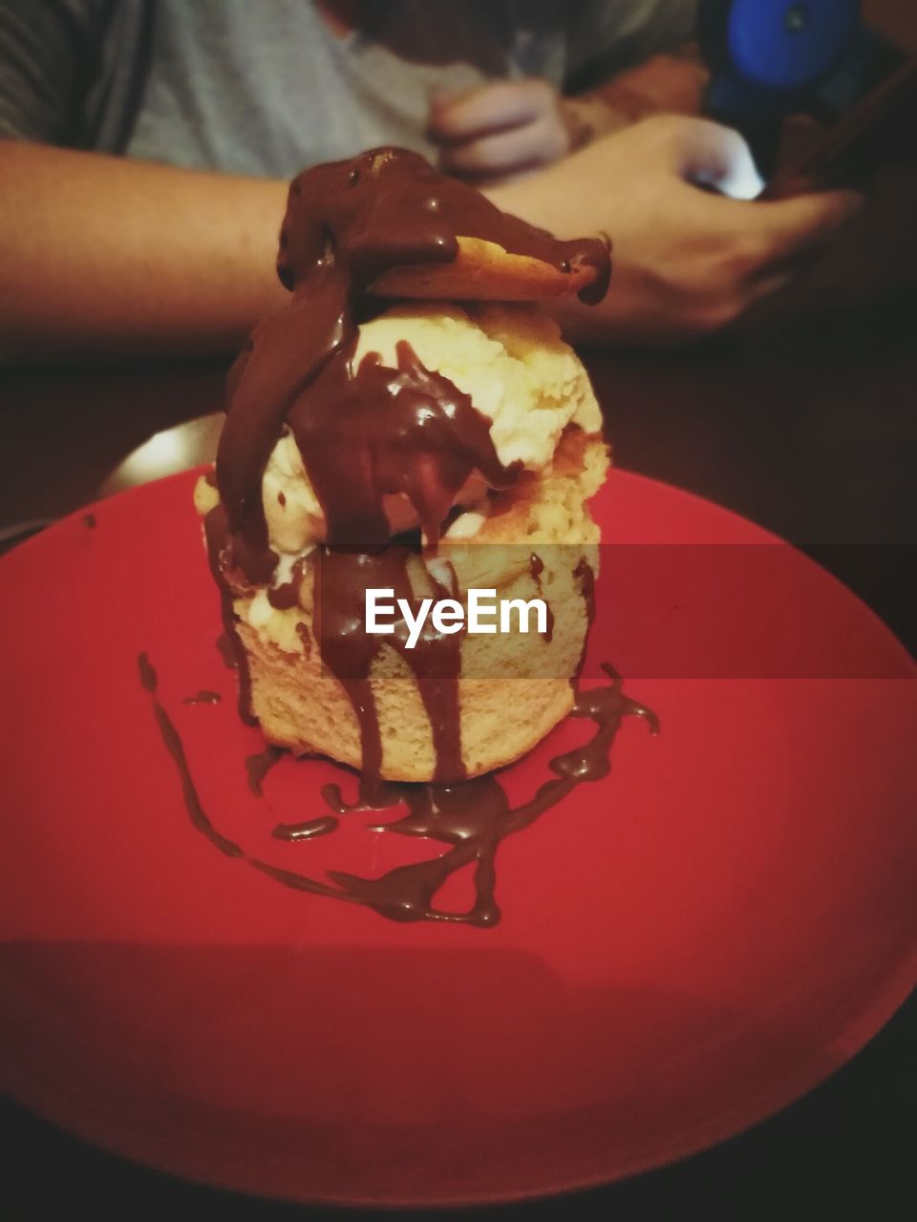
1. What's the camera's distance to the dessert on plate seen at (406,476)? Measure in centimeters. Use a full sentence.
From the viewpoint of this photo, the dessert on plate seen at (406,476) is 24.0 cm away.
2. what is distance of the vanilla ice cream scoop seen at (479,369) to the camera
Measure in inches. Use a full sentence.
In this image, the depth of the vanilla ice cream scoop seen at (479,369) is roughly 9.8 in.
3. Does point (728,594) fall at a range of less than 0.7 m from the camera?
yes
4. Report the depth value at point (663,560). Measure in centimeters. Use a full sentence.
In camera coordinates, point (663,560) has a depth of 34.2 cm.
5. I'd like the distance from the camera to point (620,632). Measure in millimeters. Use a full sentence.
The distance between the lens and point (620,632) is 323 mm.
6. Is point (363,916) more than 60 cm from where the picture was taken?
no
